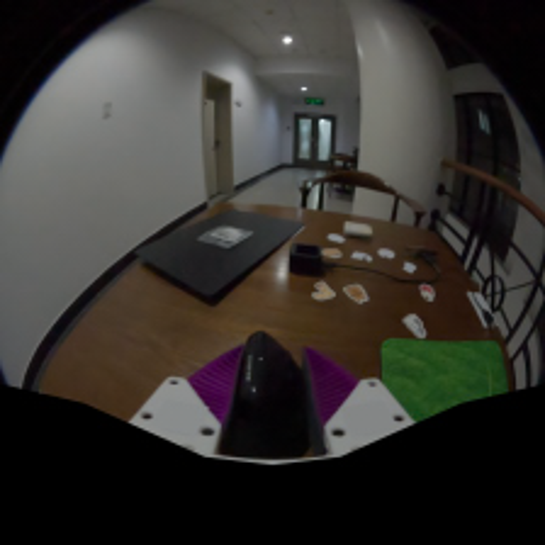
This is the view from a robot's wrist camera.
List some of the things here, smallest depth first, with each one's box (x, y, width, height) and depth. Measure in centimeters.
1. small paper sticker: [401, 314, 25, 24], 23.6 cm
2. small paper sticker: [418, 285, 18, 17], 29.4 cm
3. small paper sticker: [311, 280, 25, 22], 29.4 cm
4. small paper sticker: [343, 285, 27, 19], 29.4 cm
5. black charging dock: [290, 243, 34, 32], 32.1 cm
6. black laptop: [136, 212, 168, 90], 34.3 cm
7. wooden chair: [299, 170, 127, 56], 107.6 cm

